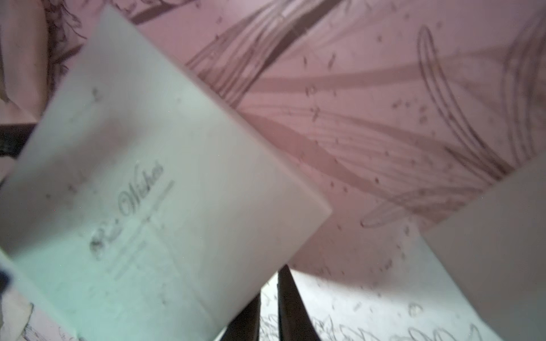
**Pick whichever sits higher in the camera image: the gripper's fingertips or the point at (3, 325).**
the gripper's fingertips

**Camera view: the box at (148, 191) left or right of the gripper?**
left

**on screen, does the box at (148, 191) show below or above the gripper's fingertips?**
above

